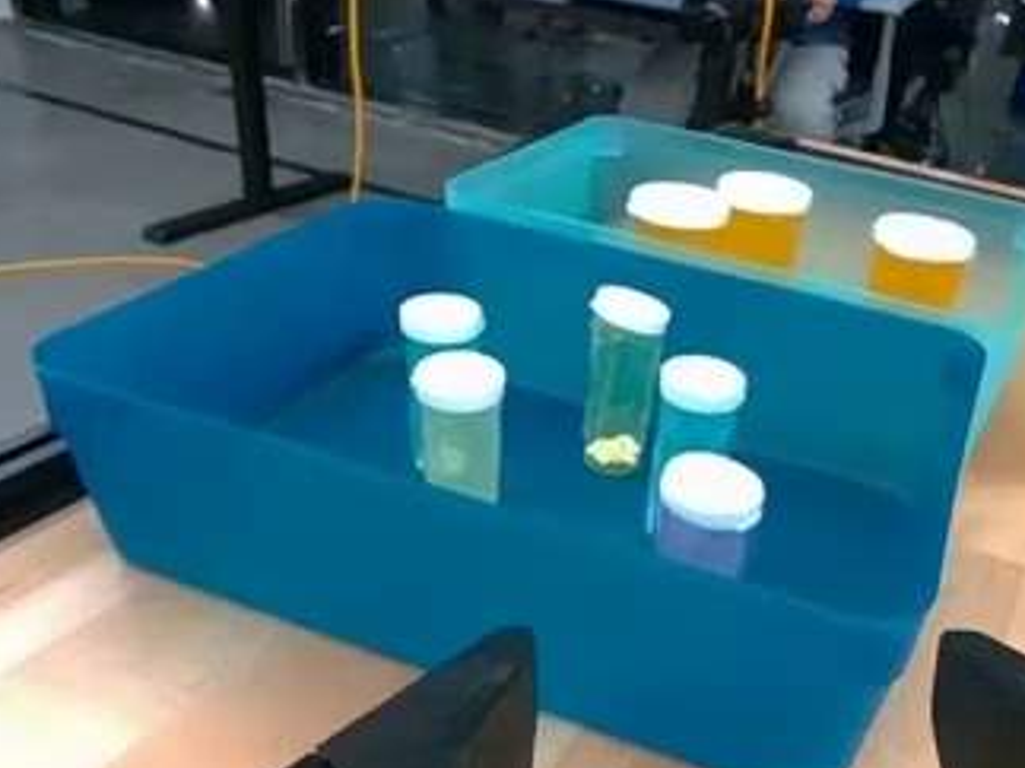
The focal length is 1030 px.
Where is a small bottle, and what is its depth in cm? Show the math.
Location: (629, 318)
Endpoints: (619, 475), (631, 291)
Size in pixels = sqrt((631 - 619)^2 + (475 - 291)^2) = 184 px
Physical size ≈ 6.9 cm
Depth = focal length * physical size / size in pixels = 1030 * 6.9 / 184 = 38.6 cm
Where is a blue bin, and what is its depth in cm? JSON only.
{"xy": [223, 388], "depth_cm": 35.9}
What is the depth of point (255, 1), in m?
2.037
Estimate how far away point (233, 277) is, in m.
0.350
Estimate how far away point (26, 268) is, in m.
2.059
